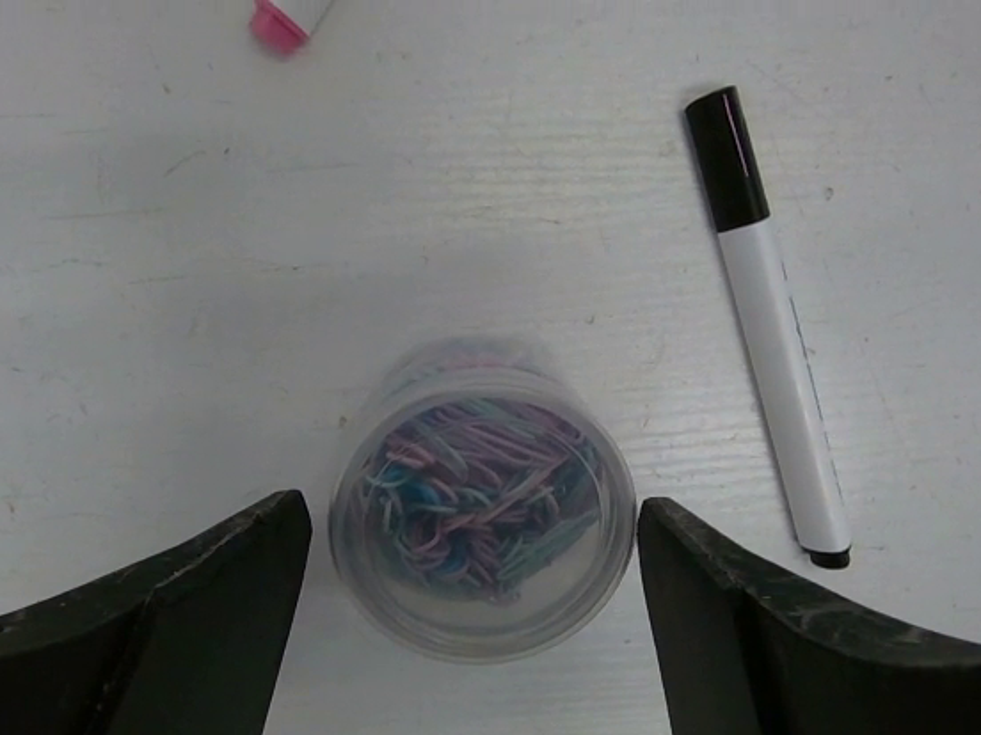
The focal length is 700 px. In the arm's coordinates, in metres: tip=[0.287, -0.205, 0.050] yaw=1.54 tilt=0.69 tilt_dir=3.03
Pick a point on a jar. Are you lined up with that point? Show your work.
Jar: at (484, 526)
Where the gripper would land, going straight down: (469, 511)
Gap right in the picture ≈ 0.003 m
Gap up in the picture ≈ -0.003 m
Picture right, in the arm's axes = (cos(yaw), sin(yaw)) = (cos(1.54), sin(1.54)) = (0.031, 1.000)
Picture up, in the arm's axes = (-sin(yaw), cos(yaw)) = (-1.000, 0.031)
Move = gap right × picture right + gap up × picture up = 0.003 × (0.031, 1.000) + (-0.003) × (-1.000, 0.031) = (0.003, 0.003) m
Target = tip + move = (0.287, -0.205) + (0.003, 0.003) = (0.290, -0.202) m
Distance to move = √(0.003² + 0.003²) = 0.004 m
Lined up (within 0.02 m)? 0.004 < 0.02, so yes
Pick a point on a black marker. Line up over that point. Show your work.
Black marker: at (775, 338)
Where the gripper would land, going straight down: (469, 511)
Gap right in the picture ≈ 0.077 m
Gap up in the picture ≈ 0.034 m
Picture right, in the arm's axes = (cos(yaw), sin(yaw)) = (cos(1.54), sin(1.54)) = (0.031, 1.000)
Picture up, in the arm's axes = (-sin(yaw), cos(yaw)) = (-1.000, 0.031)
Move = gap right × picture right + gap up × picture up = 0.077 × (0.031, 1.000) + 0.034 × (-1.000, 0.031) = (-0.032, 0.078) m
Target = tip + move = (0.287, -0.205) + (-0.032, 0.078) = (0.255, -0.127) m
Distance to move = √((-0.032)² + 0.078²) = 0.084 m
Lined up to begin with (within 0.02 m)? 0.084 ≥ 0.02, so no
